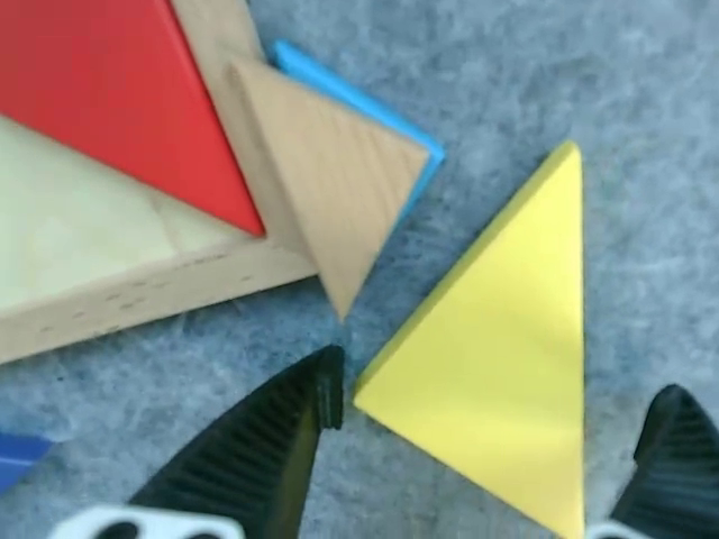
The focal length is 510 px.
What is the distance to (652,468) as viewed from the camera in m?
0.084

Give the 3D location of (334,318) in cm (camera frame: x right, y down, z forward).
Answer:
(-0.9, 1.1, 11.2)

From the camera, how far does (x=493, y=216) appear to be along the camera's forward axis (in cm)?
10.1

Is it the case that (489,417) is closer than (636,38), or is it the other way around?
(636,38)

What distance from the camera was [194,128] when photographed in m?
0.086

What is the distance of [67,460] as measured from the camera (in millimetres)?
129

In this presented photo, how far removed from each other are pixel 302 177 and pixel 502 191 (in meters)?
0.039

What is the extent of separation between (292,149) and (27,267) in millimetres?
65

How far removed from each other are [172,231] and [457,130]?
5.9 centimetres

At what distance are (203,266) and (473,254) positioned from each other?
52 mm

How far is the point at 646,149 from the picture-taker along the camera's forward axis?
95 mm

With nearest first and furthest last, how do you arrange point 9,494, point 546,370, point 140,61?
point 140,61, point 546,370, point 9,494

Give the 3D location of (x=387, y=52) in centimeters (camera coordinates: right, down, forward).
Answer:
(0.2, -3.9, 9.0)

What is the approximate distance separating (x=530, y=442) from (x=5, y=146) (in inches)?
4.84

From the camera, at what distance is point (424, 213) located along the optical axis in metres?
0.102

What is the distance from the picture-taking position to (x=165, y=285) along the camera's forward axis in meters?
0.100

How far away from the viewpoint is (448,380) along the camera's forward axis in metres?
0.107

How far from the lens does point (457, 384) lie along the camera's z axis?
108 millimetres

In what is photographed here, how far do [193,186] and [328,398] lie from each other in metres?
0.050

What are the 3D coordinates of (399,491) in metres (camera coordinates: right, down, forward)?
(0.007, 0.057, 0.130)

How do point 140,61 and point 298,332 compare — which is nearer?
point 140,61

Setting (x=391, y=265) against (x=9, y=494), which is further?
(x=9, y=494)

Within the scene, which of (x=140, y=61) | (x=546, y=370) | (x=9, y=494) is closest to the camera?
(x=140, y=61)
